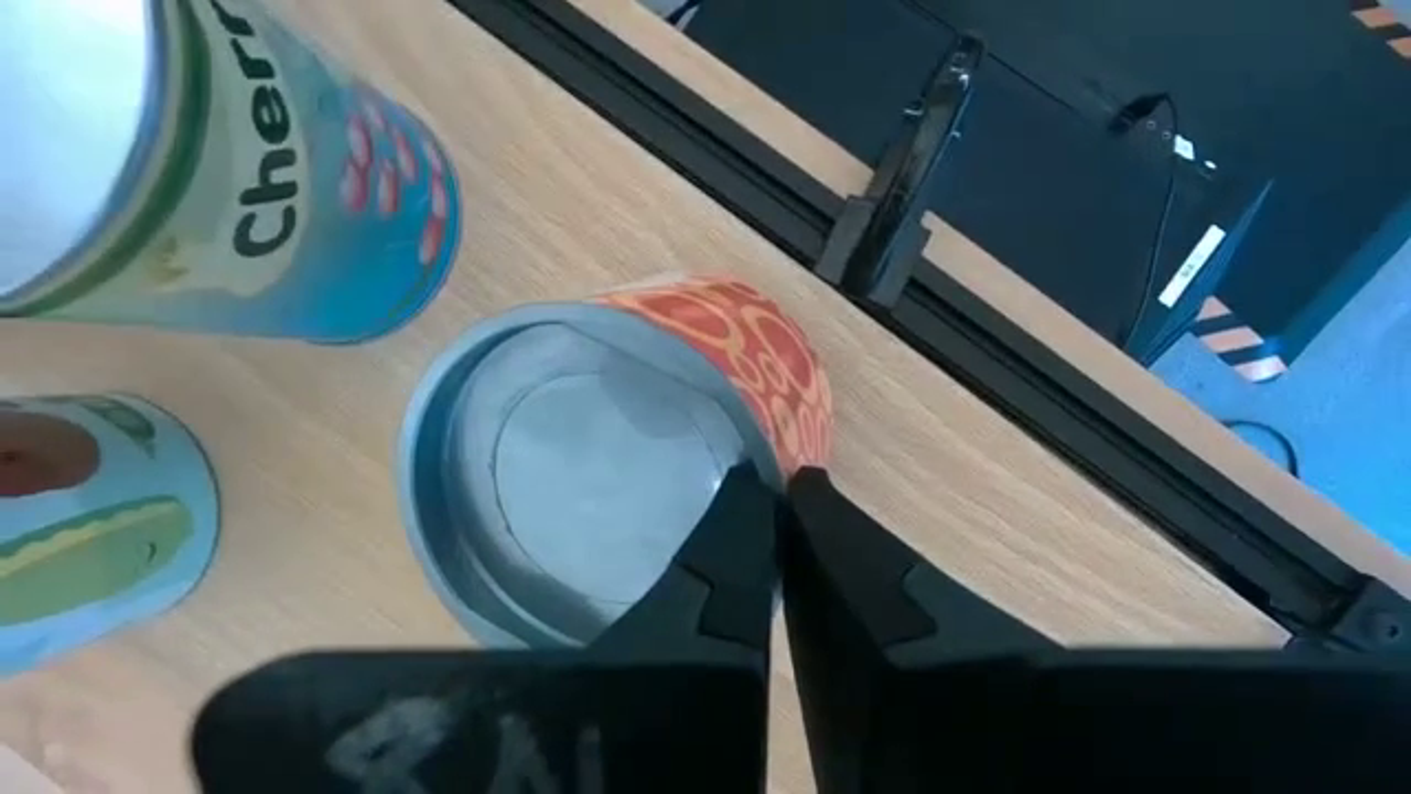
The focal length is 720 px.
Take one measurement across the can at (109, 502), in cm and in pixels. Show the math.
Real size ≈ 5.9 cm
Edges: (109, 395), (109, 631)
Size in the image = 631 − 395 = 236 px
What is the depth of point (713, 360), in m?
0.103
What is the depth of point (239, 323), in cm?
13.2
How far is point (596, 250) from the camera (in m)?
0.183
